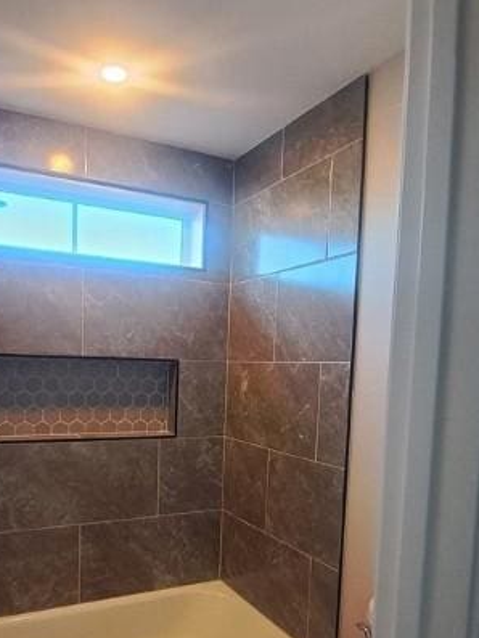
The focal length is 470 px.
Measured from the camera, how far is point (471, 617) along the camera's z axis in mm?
530

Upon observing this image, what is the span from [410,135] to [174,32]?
118 cm

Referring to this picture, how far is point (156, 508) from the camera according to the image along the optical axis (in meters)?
2.10

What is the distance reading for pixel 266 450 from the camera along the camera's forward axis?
81.2 inches

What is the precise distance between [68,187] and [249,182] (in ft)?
2.75

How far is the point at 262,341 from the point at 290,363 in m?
0.20

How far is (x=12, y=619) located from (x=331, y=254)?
1983mm

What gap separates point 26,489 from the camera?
1795 mm

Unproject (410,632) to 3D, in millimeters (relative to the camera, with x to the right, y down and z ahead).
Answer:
(205, 385, 557)

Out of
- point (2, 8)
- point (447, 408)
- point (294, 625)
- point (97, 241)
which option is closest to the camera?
point (447, 408)

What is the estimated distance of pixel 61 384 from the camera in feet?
6.55

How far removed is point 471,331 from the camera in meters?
0.58

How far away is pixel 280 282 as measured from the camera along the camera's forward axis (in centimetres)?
212

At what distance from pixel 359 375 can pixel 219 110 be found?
1.18m

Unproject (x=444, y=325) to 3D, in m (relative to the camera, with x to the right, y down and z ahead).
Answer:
(0.23, 0.02, 0.59)

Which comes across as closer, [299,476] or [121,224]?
[299,476]

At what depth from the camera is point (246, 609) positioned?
2013 mm

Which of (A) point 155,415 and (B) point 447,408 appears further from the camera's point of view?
(A) point 155,415

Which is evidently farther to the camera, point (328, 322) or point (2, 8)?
point (328, 322)

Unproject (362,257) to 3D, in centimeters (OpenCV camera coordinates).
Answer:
(41, -19, 182)

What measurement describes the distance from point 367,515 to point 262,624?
2.59 ft

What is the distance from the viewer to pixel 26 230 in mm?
2012

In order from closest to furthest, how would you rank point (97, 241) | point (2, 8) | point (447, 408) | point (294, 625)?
point (447, 408)
point (2, 8)
point (294, 625)
point (97, 241)
